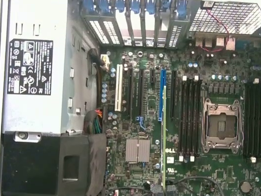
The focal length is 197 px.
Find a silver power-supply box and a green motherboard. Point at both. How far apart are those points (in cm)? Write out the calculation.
Silver power-supply box: at (55, 111), depth ≈ 22.5 cm
Green motherboard: at (219, 170), depth ≈ 37.4 cm
Difference in the image plane ≈ 26.3 cm
Depth difference = 37.4 - 22.5 = 14.9 cm
Distance = √(difference in the image plane² + depth difference²) = √(26.3² + 14.9²) = 30.2 cm
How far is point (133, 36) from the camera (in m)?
0.328
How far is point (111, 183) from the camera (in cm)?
36.8
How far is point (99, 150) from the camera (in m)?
0.302
